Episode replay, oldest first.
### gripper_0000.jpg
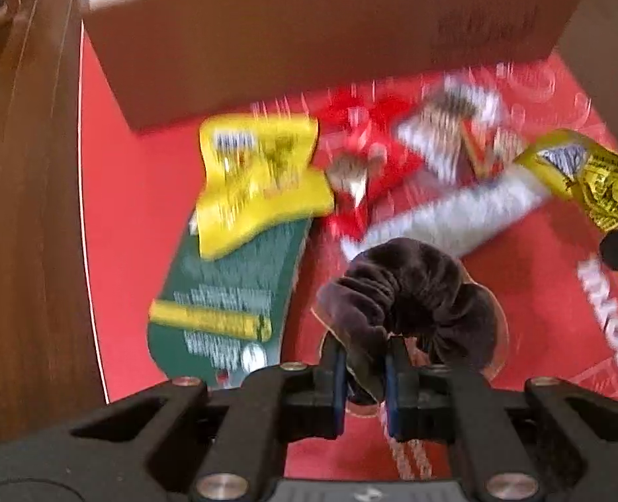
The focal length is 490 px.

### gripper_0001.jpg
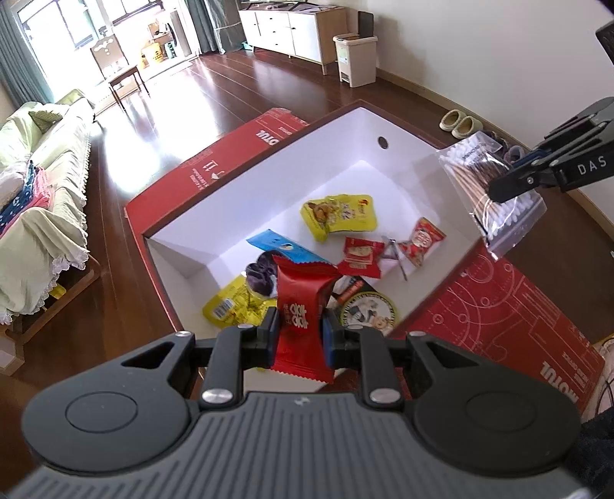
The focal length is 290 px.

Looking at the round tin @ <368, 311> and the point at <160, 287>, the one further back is the round tin @ <368, 311>.
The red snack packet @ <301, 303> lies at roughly 15 cm from the camera.
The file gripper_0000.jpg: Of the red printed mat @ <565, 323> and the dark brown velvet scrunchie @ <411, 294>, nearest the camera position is the dark brown velvet scrunchie.
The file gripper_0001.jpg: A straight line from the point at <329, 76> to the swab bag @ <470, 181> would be 232 cm long.
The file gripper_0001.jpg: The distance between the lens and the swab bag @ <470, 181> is 19 cm.
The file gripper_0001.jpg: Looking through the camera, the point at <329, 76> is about 208 cm away.
